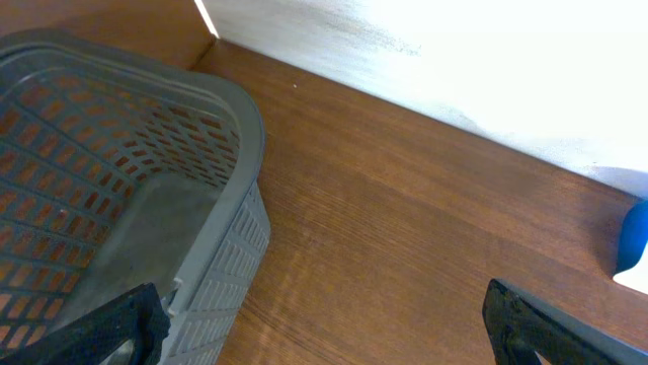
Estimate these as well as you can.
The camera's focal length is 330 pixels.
How much do the fingers need to go left or right to get in line with the grey basket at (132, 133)?
25.6 cm to the left
Tool tip moves 60 cm along its heading. Still short of the grey basket afterwards? Write 1 for yes and 0 for no.
0
